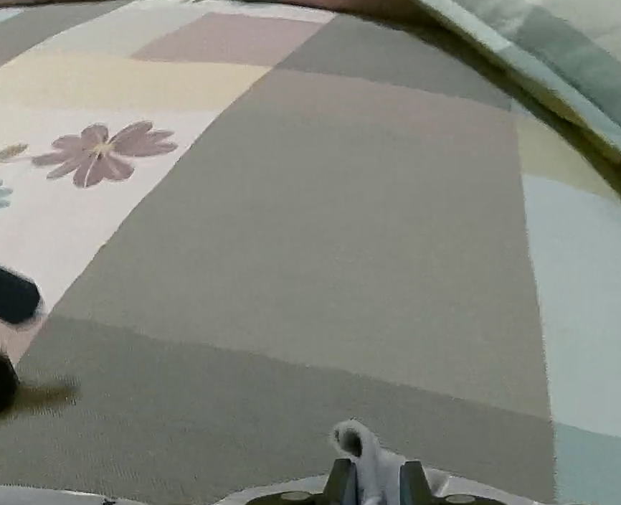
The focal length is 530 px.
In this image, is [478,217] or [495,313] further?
[478,217]

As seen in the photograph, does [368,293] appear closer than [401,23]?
Yes

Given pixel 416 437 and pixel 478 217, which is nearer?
pixel 416 437

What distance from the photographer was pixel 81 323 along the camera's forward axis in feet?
0.792

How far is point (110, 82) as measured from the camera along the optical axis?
0.492m

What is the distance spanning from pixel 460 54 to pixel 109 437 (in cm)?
61.1

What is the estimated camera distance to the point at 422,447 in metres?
0.196

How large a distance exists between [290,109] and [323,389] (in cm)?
29.0

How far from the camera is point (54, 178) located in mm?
350

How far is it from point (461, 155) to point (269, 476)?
301 millimetres

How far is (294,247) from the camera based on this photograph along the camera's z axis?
29.3 cm

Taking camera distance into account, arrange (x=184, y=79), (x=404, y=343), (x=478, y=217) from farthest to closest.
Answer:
(x=184, y=79) → (x=478, y=217) → (x=404, y=343)

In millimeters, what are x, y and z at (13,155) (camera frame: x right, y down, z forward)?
(-240, -87, 380)

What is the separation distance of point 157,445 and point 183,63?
1.474 ft

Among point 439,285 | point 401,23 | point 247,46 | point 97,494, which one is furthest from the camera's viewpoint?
point 401,23

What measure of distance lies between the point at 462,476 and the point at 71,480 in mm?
152

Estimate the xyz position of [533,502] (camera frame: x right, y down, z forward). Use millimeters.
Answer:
(79, 88, 163)

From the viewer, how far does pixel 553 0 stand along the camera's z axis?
0.471 m

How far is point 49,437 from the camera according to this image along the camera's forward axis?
19.0cm

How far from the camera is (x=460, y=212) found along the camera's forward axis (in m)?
0.337

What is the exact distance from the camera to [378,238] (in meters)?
0.305

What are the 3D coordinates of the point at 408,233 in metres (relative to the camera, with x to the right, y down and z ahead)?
(0.057, -0.012, 0.313)

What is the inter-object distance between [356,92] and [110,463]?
39.8 cm
